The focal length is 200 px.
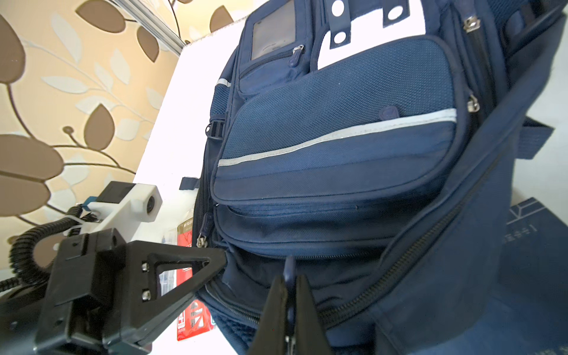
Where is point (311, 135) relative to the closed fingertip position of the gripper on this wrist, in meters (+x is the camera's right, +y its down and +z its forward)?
(0.024, -0.087, 0.102)

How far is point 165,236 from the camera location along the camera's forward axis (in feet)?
1.256

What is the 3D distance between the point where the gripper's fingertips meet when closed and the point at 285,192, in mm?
100

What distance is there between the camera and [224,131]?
34.4 cm

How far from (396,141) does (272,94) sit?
146 millimetres

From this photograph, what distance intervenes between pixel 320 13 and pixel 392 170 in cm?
24.5

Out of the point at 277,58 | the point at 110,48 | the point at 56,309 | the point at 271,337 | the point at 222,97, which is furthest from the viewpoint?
the point at 110,48

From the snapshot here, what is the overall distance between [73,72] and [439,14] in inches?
28.15

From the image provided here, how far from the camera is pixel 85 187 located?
1.629 feet

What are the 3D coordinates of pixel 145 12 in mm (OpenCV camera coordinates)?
(-402, -428, 563)

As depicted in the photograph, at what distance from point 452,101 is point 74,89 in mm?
722

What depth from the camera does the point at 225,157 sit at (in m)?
0.277

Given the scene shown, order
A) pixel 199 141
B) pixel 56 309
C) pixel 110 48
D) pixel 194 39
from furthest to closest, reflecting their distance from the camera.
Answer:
pixel 194 39, pixel 110 48, pixel 199 141, pixel 56 309

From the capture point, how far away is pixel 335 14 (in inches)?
9.77

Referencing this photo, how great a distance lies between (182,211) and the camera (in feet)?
1.250

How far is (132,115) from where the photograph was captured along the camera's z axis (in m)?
0.569

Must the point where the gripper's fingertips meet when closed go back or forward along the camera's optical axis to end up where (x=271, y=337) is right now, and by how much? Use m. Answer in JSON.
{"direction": "back", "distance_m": 0.033}

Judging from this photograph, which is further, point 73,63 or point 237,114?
point 73,63

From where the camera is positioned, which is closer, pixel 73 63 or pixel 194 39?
pixel 73 63

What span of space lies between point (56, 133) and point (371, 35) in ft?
2.177

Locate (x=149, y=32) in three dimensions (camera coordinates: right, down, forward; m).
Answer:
(-0.413, -0.398, 0.597)

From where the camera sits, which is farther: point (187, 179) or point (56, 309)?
point (187, 179)

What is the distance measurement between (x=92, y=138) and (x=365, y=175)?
0.661 m

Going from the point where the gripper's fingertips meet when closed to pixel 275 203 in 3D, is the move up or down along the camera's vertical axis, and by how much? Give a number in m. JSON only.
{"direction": "up", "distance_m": 0.026}

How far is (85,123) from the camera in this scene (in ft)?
1.615

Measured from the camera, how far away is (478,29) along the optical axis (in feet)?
0.534

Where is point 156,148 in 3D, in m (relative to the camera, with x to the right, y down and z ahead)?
(-0.336, -0.063, 0.513)
